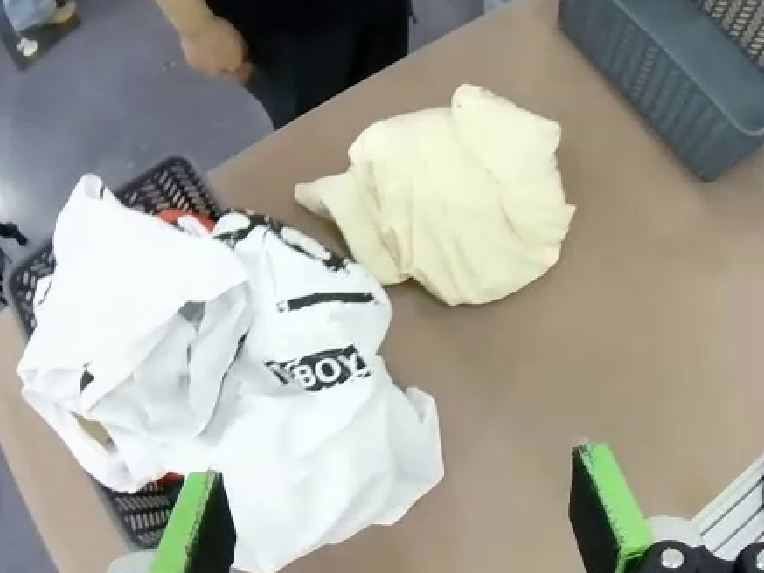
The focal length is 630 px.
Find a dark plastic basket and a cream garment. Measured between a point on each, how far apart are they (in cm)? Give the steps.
Dark plastic basket: pixel (717, 60), depth: about 68.8 cm
Cream garment: pixel (450, 201), depth: about 59.3 cm
Offset across the image: about 42.1 cm
Depth offset = 68.8 - 59.3 = 9.5 cm
Total distance = sqrt(offset across the image^2 + depth offset^2) = sqrt(42.1^2 + 9.5^2) = 43.2 cm
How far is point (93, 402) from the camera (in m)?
0.399
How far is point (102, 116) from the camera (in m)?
1.801
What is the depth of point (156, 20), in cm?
191.1
